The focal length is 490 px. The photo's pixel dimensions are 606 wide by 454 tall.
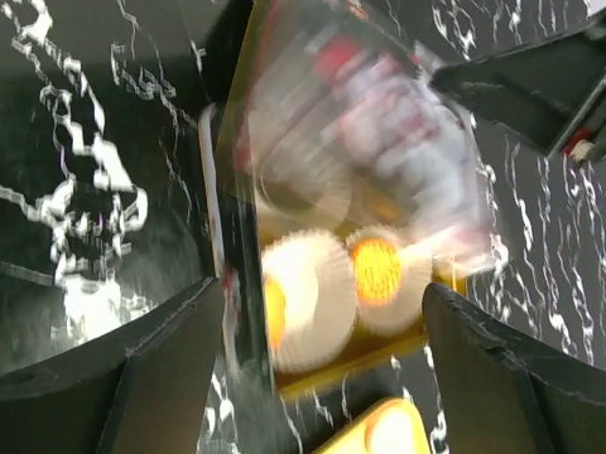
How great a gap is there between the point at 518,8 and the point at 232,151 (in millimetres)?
375

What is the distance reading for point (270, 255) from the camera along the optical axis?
0.969ft

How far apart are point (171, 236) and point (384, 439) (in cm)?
22.7

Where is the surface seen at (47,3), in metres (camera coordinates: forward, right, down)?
(0.249, -0.126, -0.111)

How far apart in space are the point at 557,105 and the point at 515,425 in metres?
0.206

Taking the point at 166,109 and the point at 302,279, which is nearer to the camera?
the point at 166,109

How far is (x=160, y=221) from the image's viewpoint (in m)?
0.284

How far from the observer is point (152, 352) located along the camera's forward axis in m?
0.092

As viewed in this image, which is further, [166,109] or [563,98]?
[166,109]

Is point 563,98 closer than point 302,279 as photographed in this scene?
Yes

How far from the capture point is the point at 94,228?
0.264m

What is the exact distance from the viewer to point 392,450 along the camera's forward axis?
0.380 meters

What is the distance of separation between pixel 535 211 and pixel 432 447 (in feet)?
0.851

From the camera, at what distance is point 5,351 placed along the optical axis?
243 millimetres

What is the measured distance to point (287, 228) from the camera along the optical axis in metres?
0.301

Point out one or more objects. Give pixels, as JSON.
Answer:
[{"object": "box", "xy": [354, 367]}]

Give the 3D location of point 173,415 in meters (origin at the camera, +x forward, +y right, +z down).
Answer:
(0.106, -0.027, 0.040)

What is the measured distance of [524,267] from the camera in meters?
0.493
